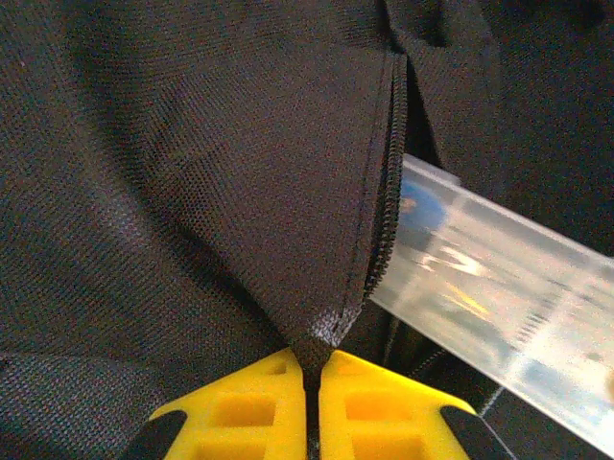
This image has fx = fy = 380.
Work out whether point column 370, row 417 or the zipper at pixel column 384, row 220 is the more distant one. the zipper at pixel column 384, row 220
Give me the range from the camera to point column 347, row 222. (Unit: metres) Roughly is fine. approximately 0.09 metres
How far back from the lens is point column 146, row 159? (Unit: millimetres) approximately 98 millimetres
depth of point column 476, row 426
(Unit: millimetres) approximately 59 millimetres
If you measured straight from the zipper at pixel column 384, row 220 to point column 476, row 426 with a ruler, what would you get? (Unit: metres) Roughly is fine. approximately 0.05 metres
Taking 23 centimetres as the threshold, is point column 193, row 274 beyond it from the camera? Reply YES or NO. NO
